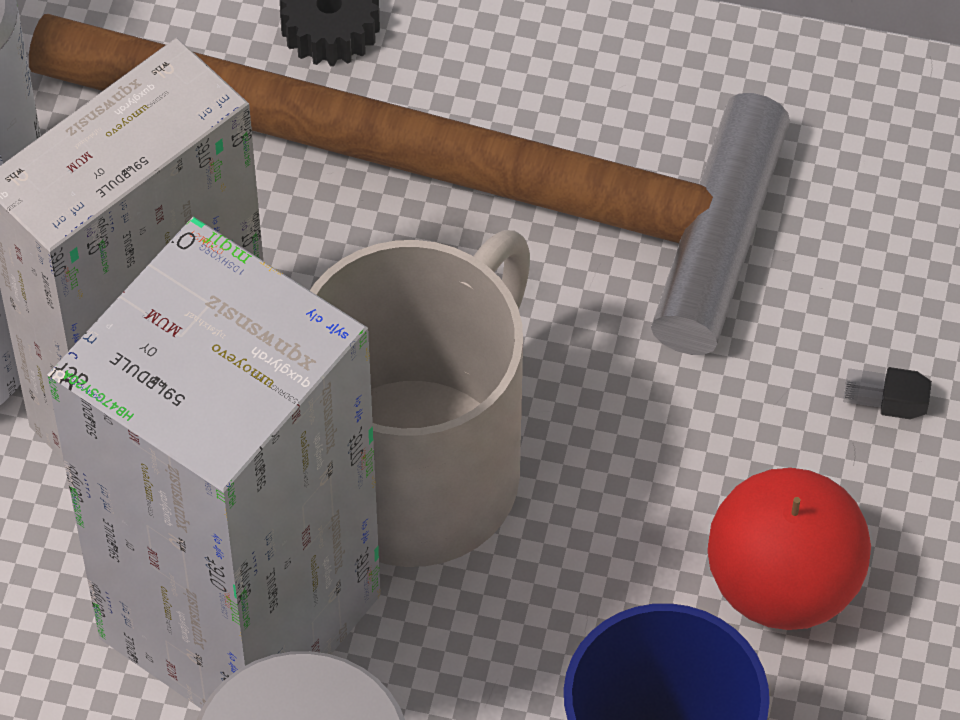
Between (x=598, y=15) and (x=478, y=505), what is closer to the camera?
(x=478, y=505)

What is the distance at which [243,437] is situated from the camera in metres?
1.188

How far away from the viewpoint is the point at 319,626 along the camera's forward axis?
4.384 ft

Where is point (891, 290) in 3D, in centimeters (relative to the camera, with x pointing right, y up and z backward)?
(16.4, 2.8, -144.9)

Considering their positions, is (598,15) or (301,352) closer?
(301,352)

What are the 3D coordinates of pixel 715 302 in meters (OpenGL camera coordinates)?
(0.092, 0.022, -1.419)

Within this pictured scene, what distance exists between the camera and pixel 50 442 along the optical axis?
140.6 cm

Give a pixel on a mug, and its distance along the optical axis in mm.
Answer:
[436, 378], 1419 mm

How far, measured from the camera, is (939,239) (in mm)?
1461

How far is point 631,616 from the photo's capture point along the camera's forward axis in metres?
1.285

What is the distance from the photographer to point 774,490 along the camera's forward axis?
1.341 m

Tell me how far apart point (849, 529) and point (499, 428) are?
134 millimetres

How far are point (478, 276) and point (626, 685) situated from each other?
0.522 feet

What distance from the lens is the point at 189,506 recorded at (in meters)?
1.207

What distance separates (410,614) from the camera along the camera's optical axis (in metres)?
1.375

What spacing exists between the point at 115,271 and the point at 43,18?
22.4 cm

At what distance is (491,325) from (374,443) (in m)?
0.079

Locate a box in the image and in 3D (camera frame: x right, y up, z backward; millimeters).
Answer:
(220,465), at (-84, -34, -1182)

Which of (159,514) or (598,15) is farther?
(598,15)
